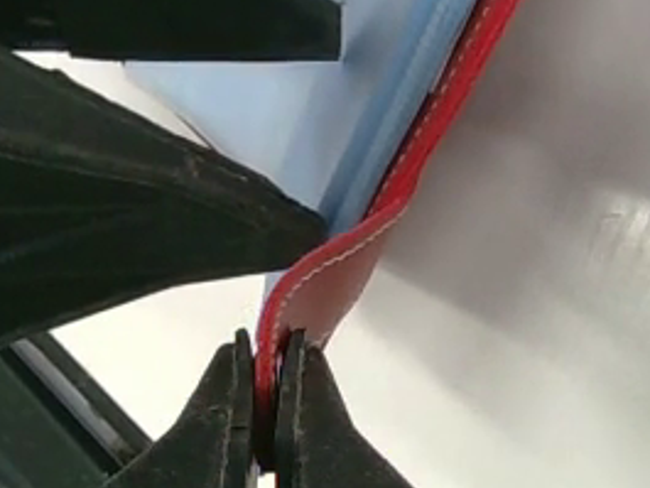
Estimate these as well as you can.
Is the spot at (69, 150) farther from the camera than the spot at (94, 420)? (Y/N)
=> N
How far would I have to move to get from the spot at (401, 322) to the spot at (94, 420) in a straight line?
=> approx 16.0 cm
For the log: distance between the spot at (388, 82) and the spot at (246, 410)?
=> About 7.2 cm, straight-line.
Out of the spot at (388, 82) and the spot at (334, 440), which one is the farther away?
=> The spot at (388, 82) is further away.
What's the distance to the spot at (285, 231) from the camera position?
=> That's 17.2 cm.
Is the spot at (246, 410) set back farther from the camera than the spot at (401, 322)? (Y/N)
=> N
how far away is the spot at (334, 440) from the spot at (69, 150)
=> 6.1 cm or so.
